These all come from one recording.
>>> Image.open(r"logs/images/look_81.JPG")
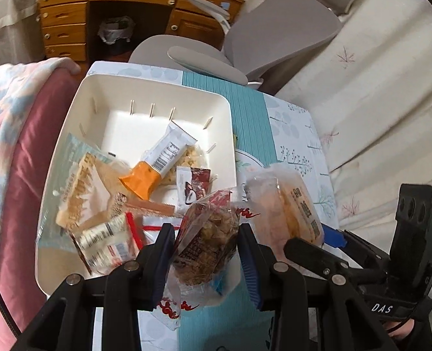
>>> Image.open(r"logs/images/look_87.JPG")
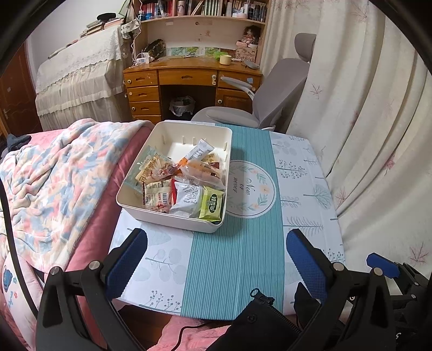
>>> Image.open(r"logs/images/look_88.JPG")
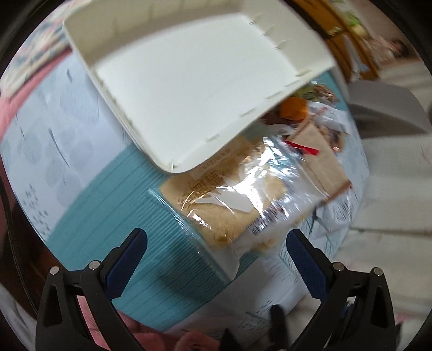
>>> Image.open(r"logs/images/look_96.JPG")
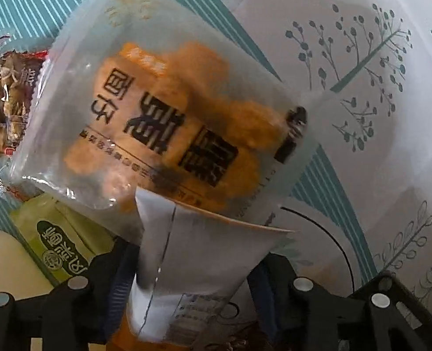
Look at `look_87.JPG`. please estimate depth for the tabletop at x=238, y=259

Roughly 35.1 centimeters.

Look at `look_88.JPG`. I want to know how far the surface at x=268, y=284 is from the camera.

Approximately 24.8 centimeters.

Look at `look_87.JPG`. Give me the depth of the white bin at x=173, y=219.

Estimated at 32.7 centimeters.

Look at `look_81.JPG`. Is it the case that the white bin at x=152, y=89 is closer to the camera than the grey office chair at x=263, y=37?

Yes.

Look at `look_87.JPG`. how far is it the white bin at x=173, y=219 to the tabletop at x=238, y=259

About 17.4 centimeters.

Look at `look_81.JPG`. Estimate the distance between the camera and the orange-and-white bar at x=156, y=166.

Around 26.4 centimeters.

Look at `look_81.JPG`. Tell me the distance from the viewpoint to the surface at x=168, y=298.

It's roughly 10.4 centimeters from the lens.

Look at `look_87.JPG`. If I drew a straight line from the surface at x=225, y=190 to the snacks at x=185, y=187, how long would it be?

About 8.9 centimeters.

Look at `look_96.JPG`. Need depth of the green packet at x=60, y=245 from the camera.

Roughly 11.5 centimeters.

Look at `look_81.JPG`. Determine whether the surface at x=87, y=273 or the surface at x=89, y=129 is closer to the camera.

The surface at x=87, y=273 is closer.

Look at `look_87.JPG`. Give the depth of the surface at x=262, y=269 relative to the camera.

Depth: 33.9 centimeters.

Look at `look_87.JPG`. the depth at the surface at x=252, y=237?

About 38.5 centimeters from the camera.

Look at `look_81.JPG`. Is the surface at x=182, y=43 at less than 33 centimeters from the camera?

No.

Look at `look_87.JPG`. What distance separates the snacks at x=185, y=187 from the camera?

The snacks at x=185, y=187 sit about 36.2 centimeters away.

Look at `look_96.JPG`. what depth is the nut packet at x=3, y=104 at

Maybe 8.9 centimeters.

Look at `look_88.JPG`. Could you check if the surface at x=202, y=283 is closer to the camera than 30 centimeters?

Yes.

